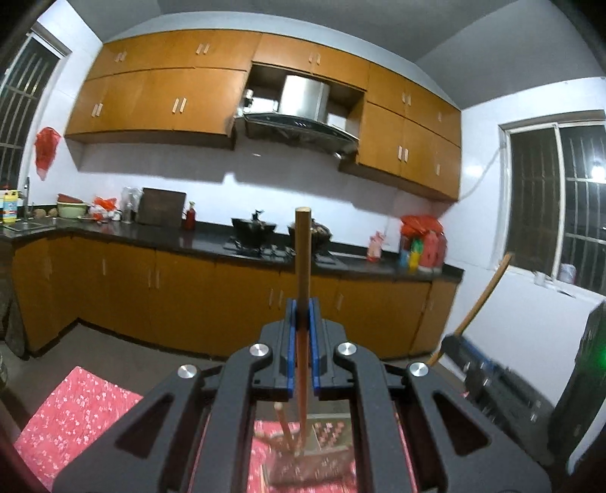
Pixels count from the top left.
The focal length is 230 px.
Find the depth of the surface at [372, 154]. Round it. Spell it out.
five feet
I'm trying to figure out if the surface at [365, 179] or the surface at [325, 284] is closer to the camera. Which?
the surface at [325, 284]
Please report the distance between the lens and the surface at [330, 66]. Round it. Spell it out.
four feet
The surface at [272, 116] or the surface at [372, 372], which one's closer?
the surface at [372, 372]
